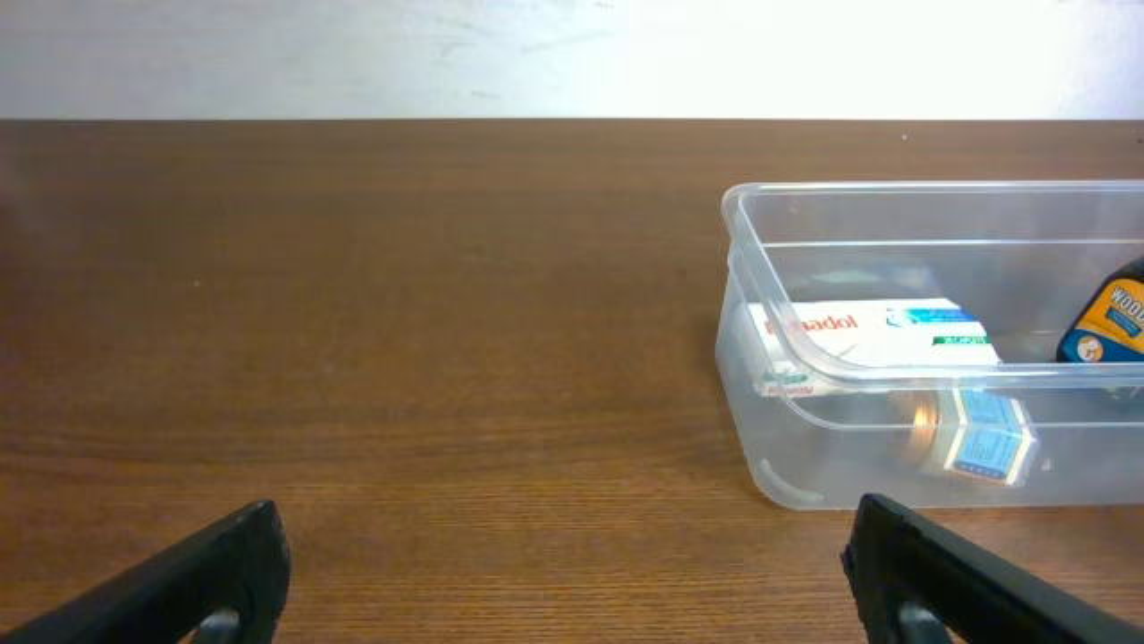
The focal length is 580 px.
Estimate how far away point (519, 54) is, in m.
0.562
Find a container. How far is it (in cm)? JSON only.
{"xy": [1010, 249], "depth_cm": 31.2}
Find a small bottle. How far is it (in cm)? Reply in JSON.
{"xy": [1101, 338], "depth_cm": 29.0}
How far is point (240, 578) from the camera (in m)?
0.082
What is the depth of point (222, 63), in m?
0.556
